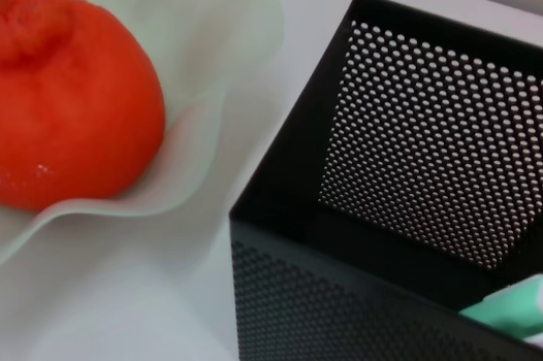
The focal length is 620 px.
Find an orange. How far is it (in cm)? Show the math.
Location: (48, 112)
Edge pixels: (14, 208), (89, 3)
Apparent span = sqrt((89 - 14)^2 + (208 - 3)^2) = 218 px
Real span ≈ 8.0 cm
Distance = focal length * real span / apparent span = 620 * 8.0 / 218 = 22.8 cm
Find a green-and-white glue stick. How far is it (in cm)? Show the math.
Location: (506, 313)
Edge pixels: (499, 289), (520, 339)
Apparent span = sqrt((520 - 499)^2 + (339 - 289)^2) = 54 px
Real span ≈ 1.1 cm
Distance = focal length * real span / apparent span = 620 * 1.1 / 54 = 12.6 cm
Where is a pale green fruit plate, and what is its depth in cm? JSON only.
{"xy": [192, 132], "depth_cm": 22.1}
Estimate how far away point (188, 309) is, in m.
0.232
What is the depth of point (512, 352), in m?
0.115
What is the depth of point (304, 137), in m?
0.157
